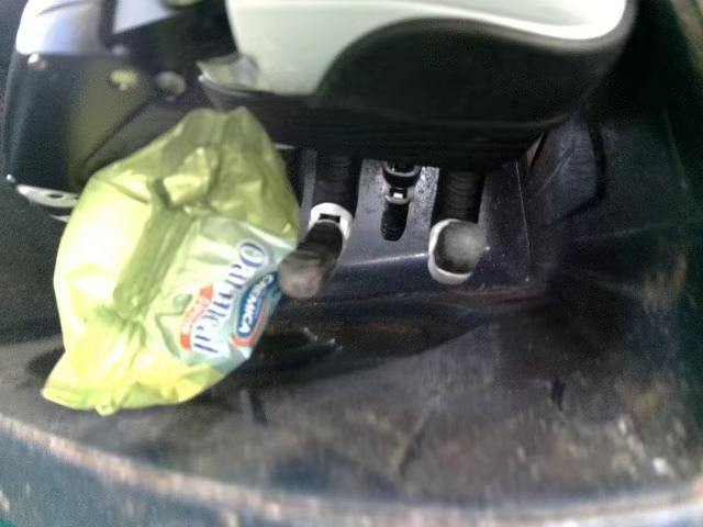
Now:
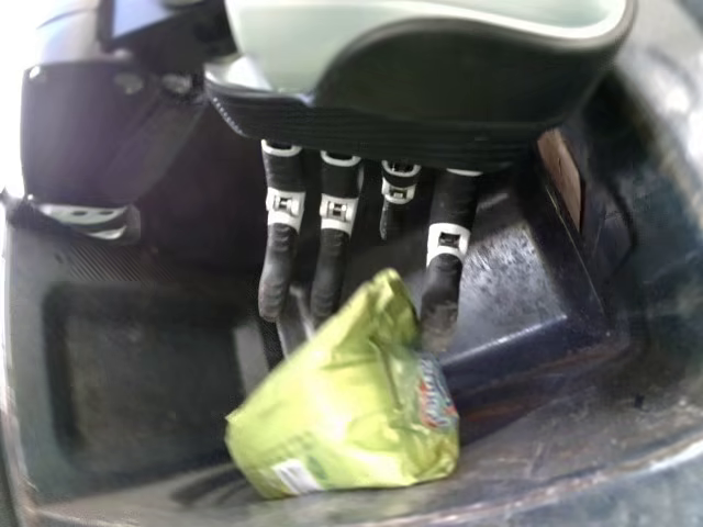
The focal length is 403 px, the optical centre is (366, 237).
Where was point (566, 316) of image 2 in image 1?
[489, 248]
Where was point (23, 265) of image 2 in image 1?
out of view
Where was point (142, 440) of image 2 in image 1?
[21, 292]
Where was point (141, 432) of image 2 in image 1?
[21, 282]
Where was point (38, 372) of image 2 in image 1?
out of view
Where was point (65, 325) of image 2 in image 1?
out of view
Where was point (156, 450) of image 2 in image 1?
[35, 304]
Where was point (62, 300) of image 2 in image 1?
out of view
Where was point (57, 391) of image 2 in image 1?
out of view
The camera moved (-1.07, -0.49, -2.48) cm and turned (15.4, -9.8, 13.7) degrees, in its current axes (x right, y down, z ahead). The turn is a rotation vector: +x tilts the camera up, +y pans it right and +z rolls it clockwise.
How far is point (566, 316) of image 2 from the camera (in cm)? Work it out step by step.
In image 1: (489, 248)
Lens distortion: too large to triangulate
Depth ≈ 30.2 cm
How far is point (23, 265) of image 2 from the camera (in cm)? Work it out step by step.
In image 1: out of view, so can't triangulate
Depth ≈ 20.1 cm
